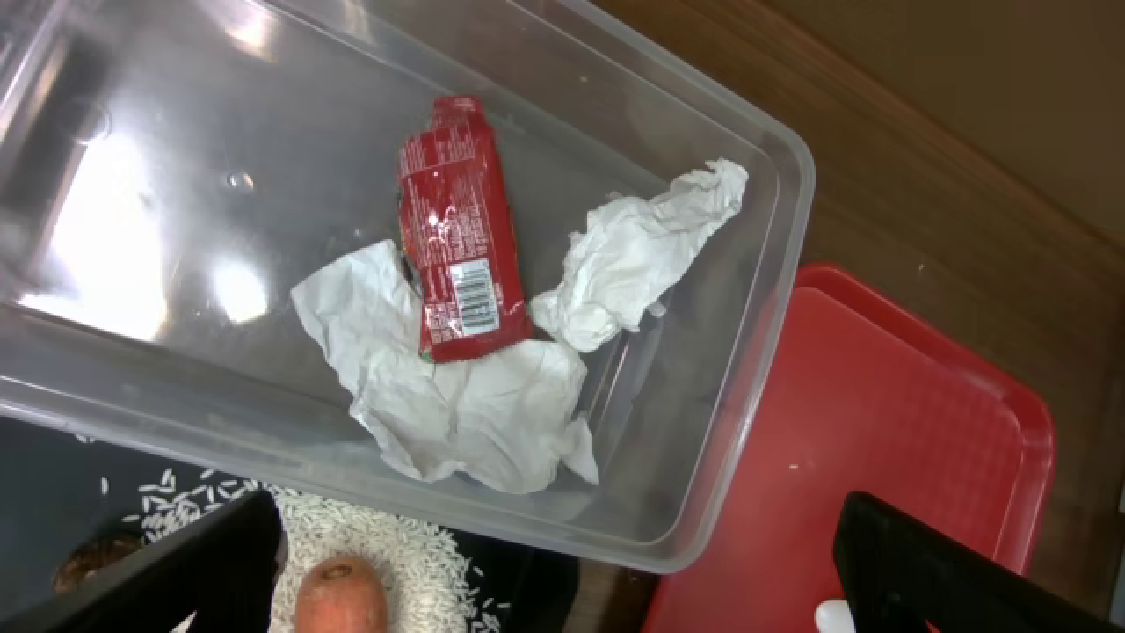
> 1 inch wide hole, the red wrapper pass or not
A: Yes
B: No
B
> The length of the red wrapper is what? (Unit: inches) Roughly is fine.
5 inches
> What's the camera's distance to the red wrapper?
A: 10 inches
B: 5 inches
A
